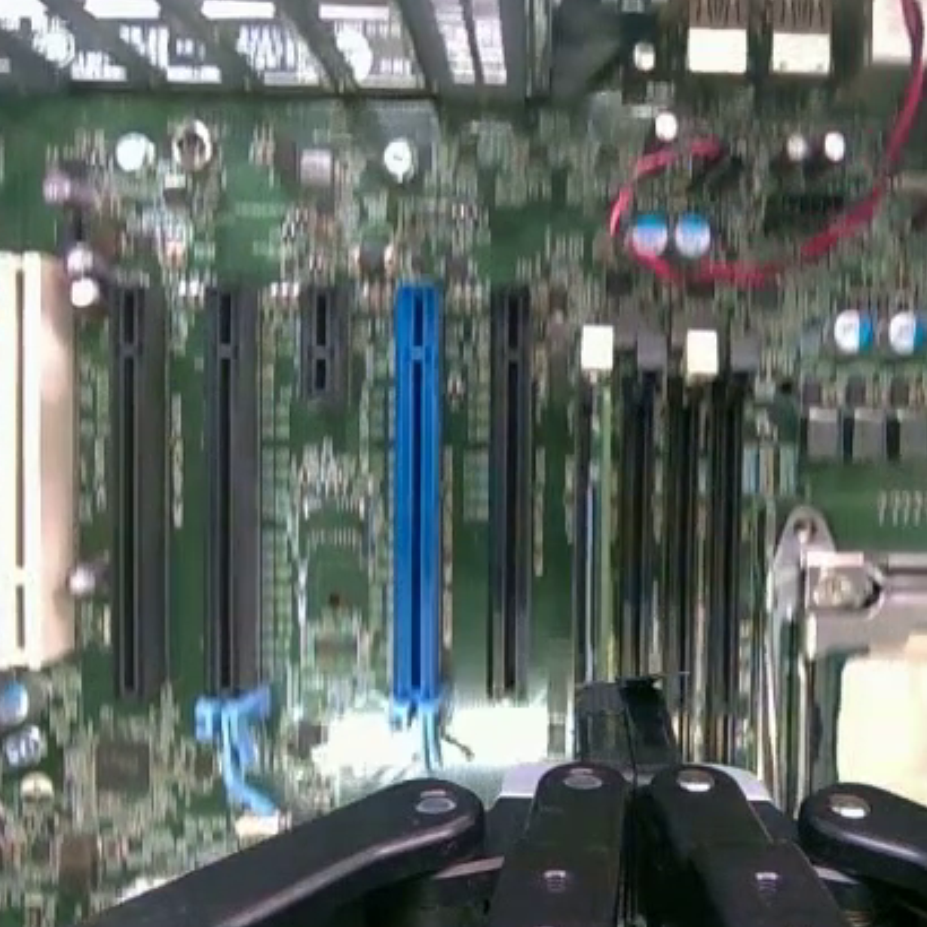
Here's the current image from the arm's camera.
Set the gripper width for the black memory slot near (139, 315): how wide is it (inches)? 0.5 inches
